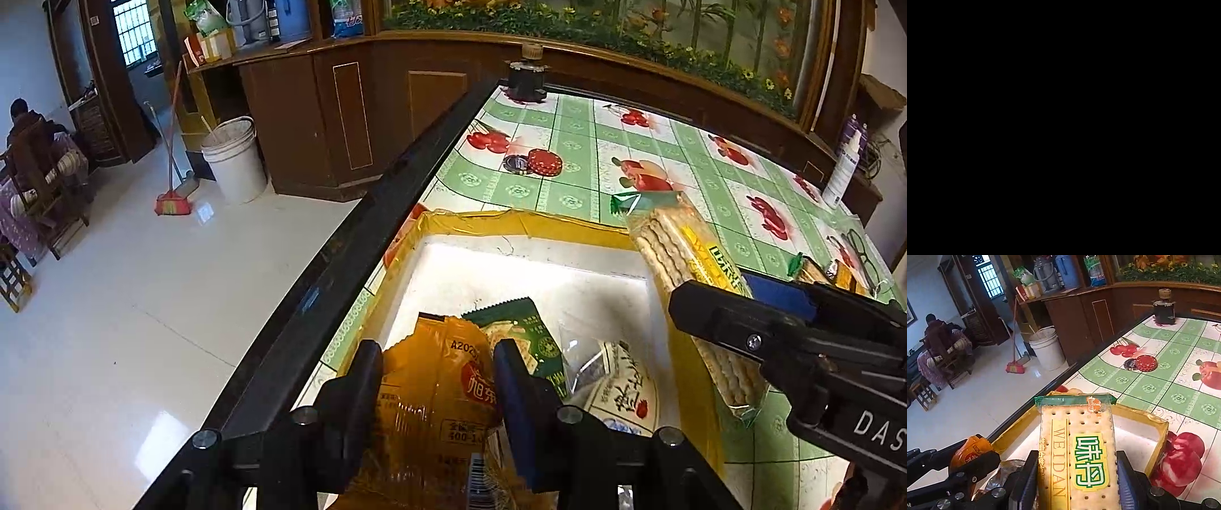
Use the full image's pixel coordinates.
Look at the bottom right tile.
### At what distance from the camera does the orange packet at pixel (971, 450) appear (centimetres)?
About 16.2 centimetres from the camera.

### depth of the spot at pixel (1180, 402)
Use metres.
It's 0.237 metres away.

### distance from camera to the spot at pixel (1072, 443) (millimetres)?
Its depth is about 110 millimetres.

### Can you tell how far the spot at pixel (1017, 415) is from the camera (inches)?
Estimated at 13.0 inches.

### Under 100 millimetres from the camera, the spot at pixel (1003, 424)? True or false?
False

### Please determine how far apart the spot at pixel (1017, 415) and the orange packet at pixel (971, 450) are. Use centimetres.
approx 16.7 centimetres

